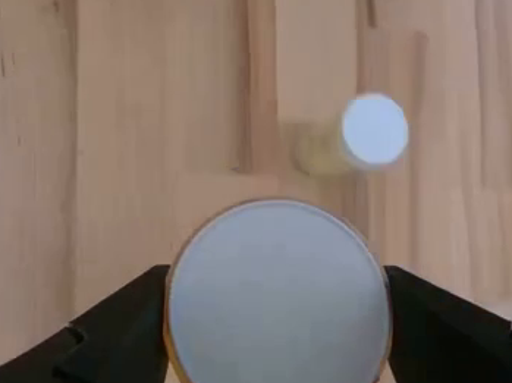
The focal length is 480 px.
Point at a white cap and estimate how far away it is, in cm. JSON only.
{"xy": [374, 128], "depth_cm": 17.2}
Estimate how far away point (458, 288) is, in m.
0.245
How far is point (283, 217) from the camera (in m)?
0.094
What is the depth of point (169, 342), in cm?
8.9
